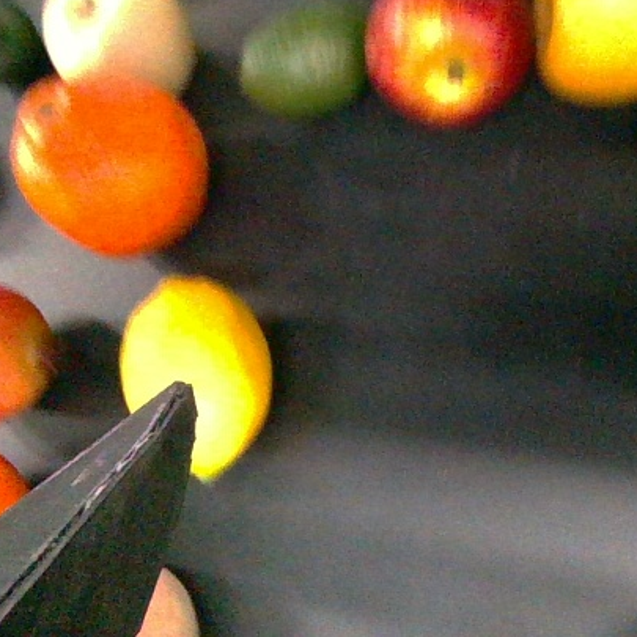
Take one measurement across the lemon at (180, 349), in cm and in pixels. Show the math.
Actual size ~ 7.6 cm
Endpoints: (137, 306), (260, 429)
Apparent size = sqrt((260 - 137)**2 + (429 - 306)**2) = 174 px
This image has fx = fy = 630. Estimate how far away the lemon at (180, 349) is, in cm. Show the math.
Distance from the camera = focal length * actual size / apparent size = 630 * 7.6 / 174 = 27.5 cm
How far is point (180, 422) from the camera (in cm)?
9.4
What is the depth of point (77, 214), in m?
0.289
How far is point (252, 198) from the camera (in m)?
0.337
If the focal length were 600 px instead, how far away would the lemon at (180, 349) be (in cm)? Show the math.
Distance from the camera = focal length * actual size / apparent size = 600 * 7.6 / 174 = 26.2 cm
